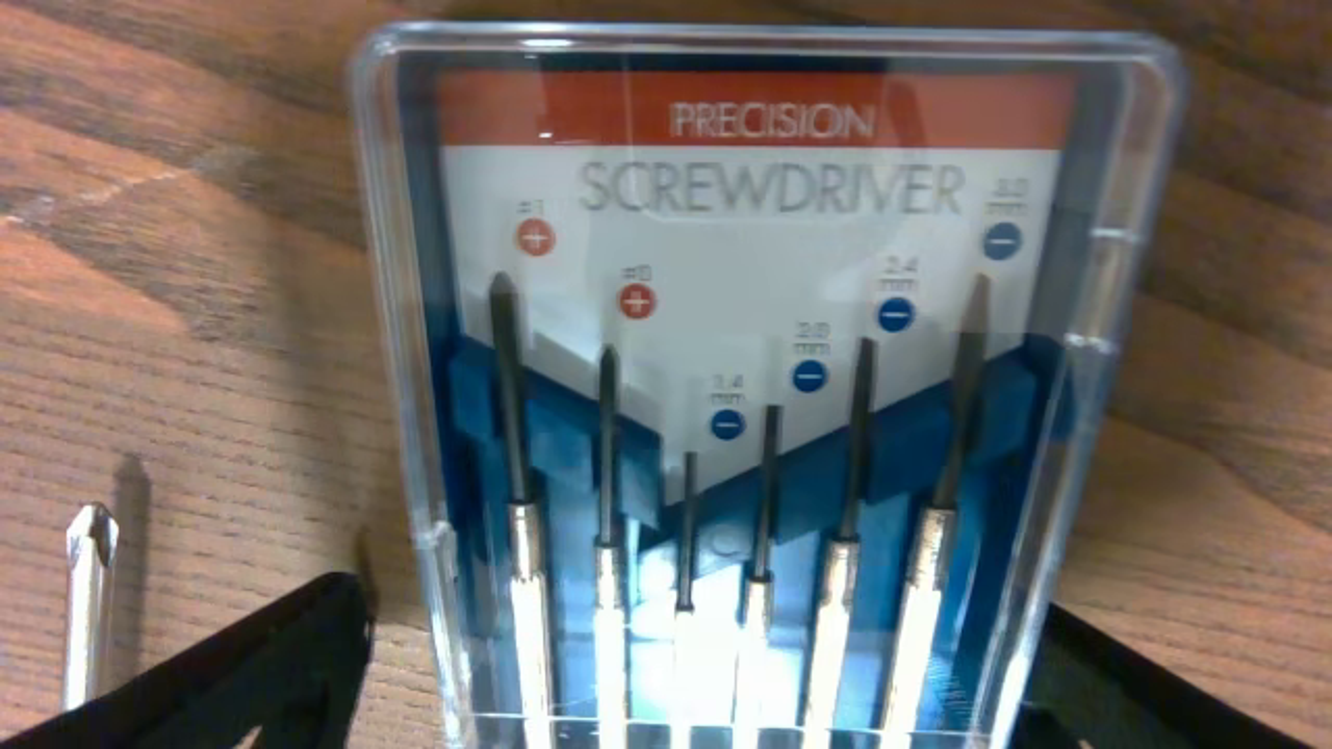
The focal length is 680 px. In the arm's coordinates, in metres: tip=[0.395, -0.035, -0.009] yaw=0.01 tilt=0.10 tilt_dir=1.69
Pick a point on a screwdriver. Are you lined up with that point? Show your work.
Screwdriver: at (843, 548)
Spot straight below the gripper: (665, 614)
Gap right in the image ≈ 0.021 m
Gap up in the image ≈ 0.018 m
Image right, in the arm's axes = (cos(yaw), sin(yaw)) = (cos(0.01), sin(0.01)) = (1.000, 0.010)
Image up, in the arm's axes = (-sin(yaw), cos(yaw)) = (-0.010, 1.000)
Move = gap right × image right + gap up × image up = 0.021 × (1.000, 0.010) + 0.018 × (-0.010, 1.000) = (0.021, 0.018) m
Target = tip + move = (0.395, -0.035) + (0.021, 0.018) = (0.416, -0.017) m
Distance to move = √(0.021² + 0.018²) = 0.028 m
Lined up (within 0.02 m)? 0.028 ≥ 0.02, so no
